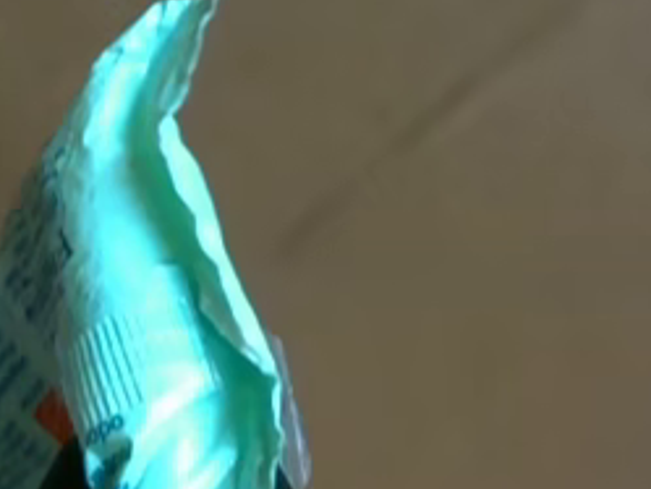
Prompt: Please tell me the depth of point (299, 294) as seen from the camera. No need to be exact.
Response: About 294 millimeters

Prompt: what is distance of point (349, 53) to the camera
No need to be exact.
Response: About 230 millimeters

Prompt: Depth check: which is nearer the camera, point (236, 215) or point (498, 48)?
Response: Point (498, 48)

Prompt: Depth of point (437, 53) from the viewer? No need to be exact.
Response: About 232 millimeters

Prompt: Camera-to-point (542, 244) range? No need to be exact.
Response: About 282 millimeters

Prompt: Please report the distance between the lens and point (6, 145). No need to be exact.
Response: About 245 millimeters

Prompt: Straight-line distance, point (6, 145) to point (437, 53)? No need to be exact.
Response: About 128 millimeters

